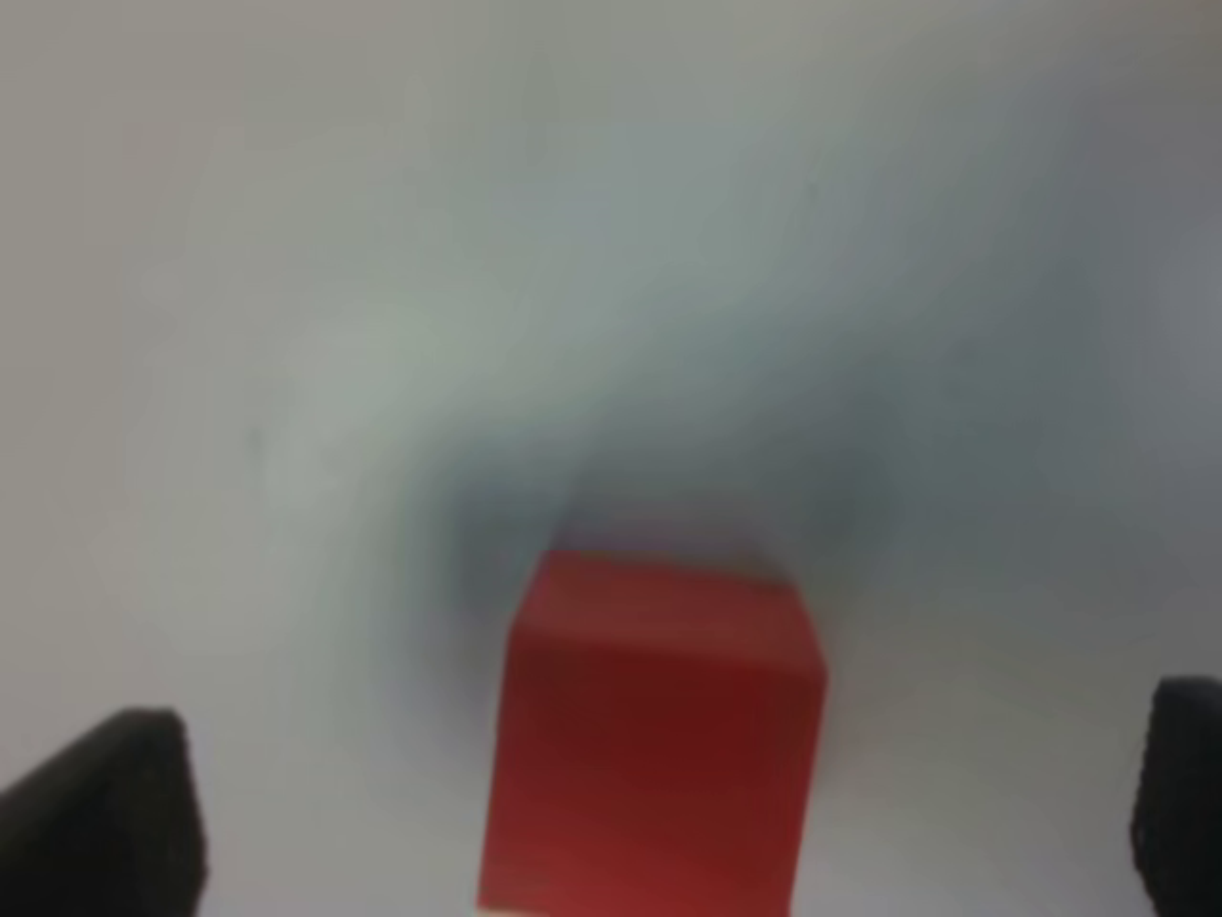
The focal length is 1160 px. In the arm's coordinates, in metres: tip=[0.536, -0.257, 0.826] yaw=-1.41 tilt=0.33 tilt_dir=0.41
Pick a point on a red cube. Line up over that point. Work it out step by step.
Red cube: at (653, 736)
Going straight down, the gripper lands at: (644, 683)
Gap right in the picture ≈ 0.001 m
Gap up in the picture ≈ -0.006 m
Picture right, in the arm's axes = (cos(yaw), sin(yaw)) = (cos(-1.41), sin(-1.41)) = (0.160, -0.987)
Picture up, in the arm's axes = (-sin(yaw), cos(yaw)) = (0.987, 0.160)
Move = gap right * picture right + gap up * picture up = 0.001 * (0.160, -0.987) + (-0.006) * (0.987, 0.160) = (-0.006, -0.002) m
Target = tip + move = (0.536, -0.257) + (-0.006, -0.002) = (0.530, -0.259) m
Distance to move = sqrt((-0.006)^2 + (-0.002)^2) = 0.006 m
Already lined up (within 0.02 m)? 0.006 < 0.02, so yes
